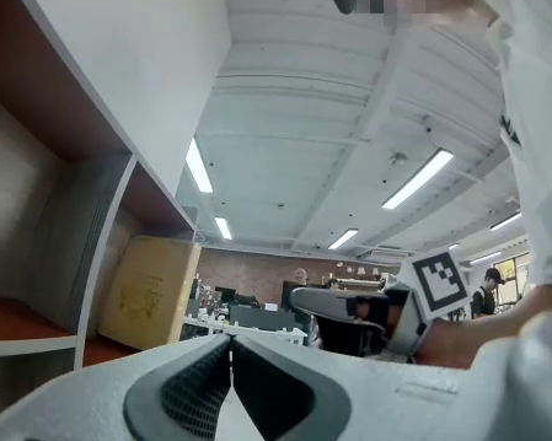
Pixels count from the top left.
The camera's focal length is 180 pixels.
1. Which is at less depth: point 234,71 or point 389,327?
Point 389,327
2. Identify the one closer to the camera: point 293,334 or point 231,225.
Point 293,334
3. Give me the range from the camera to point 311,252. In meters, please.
About 4.97 meters
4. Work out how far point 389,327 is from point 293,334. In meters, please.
About 2.32 meters
